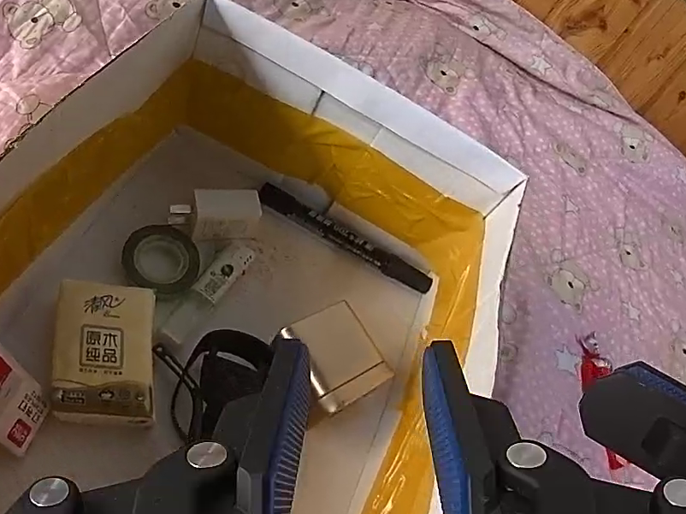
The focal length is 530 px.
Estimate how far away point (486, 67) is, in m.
0.588
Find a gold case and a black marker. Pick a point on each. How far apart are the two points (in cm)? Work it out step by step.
Gold case: at (339, 358), depth ≈ 26.9 cm
Black marker: at (347, 239), depth ≈ 36.4 cm
Gap in the image plane ≈ 5.9 cm
Depth gap = 36.4 − 26.9 = 9.5 cm
Distance = √(gap in the image plane² + depth gap²) = √(5.9² + 9.5²) = 11.2 cm
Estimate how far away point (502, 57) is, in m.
0.615
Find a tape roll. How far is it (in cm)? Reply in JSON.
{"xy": [161, 257], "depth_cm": 30.3}
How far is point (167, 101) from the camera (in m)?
0.317
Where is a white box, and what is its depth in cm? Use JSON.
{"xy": [364, 106], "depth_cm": 30.2}
